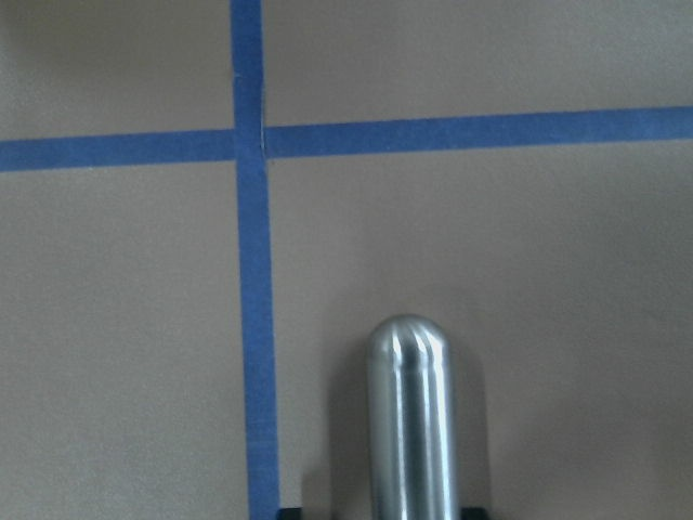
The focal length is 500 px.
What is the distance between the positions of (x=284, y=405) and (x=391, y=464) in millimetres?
37

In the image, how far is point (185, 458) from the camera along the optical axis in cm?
15.9

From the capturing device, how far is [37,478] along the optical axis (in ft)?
0.528

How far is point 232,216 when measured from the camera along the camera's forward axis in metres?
0.158

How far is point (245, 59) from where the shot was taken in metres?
0.158

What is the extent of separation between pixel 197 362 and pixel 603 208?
13.4 centimetres

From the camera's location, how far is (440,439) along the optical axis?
14.3cm

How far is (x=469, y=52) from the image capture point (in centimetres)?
15.4

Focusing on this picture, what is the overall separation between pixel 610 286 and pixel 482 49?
0.082 meters

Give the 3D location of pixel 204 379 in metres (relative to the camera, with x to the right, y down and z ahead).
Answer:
(-0.045, 0.037, 0.158)

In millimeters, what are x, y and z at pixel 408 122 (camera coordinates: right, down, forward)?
(19, -43, 155)

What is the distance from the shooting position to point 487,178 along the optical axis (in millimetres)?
154

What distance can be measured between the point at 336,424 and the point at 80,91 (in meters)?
0.133

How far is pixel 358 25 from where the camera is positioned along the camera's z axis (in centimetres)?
15.6

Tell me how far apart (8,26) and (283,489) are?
0.172 meters

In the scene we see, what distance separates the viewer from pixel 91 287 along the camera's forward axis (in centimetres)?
16.0

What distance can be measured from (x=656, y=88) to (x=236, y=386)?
0.517ft

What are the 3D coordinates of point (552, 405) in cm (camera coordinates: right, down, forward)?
(6.3, 4.3, 15.3)
